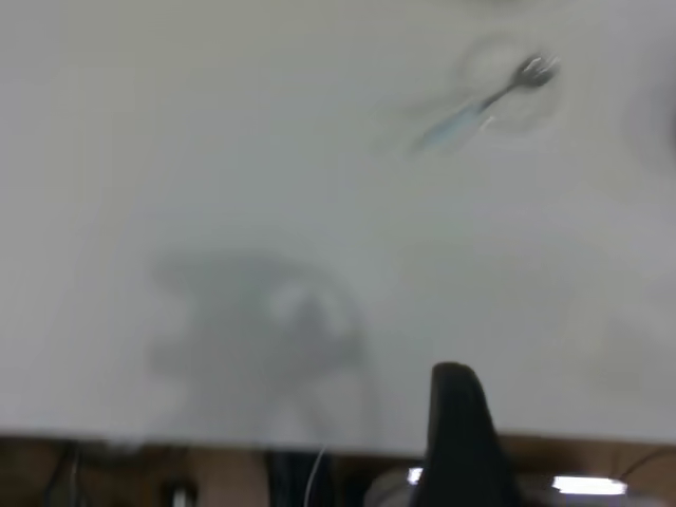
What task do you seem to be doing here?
Possibly picking up a utensil.
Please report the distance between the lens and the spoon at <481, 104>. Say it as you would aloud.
Fifty-five centimetres
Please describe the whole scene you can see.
A pale, mostly empty surface fills most of the view, with a small spoon-like utensil with a light blue handle near the top right and a soft shadow at the lower left. A dark gripper finger pokes up from the bottom edge. Below the surface's edge is a brownish, cluttered area with cables and a bright patch of light.
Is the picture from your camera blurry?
Yes, the picture is blurry.
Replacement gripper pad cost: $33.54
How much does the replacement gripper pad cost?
The replacement gripper pad costs $33.54.
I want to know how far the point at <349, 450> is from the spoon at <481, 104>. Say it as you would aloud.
Thirty-one centimetres
